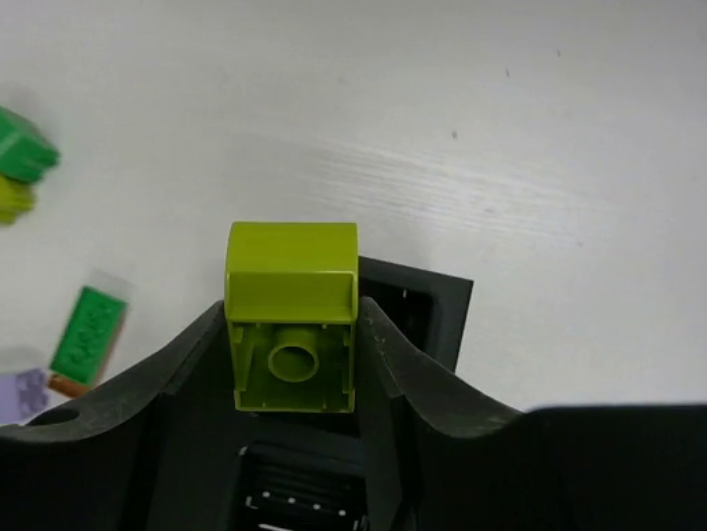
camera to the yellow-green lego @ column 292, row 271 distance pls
Maybe 12.9 cm.
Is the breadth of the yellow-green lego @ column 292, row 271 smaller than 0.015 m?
nope
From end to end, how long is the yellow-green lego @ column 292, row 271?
It's about 5.0 cm long.
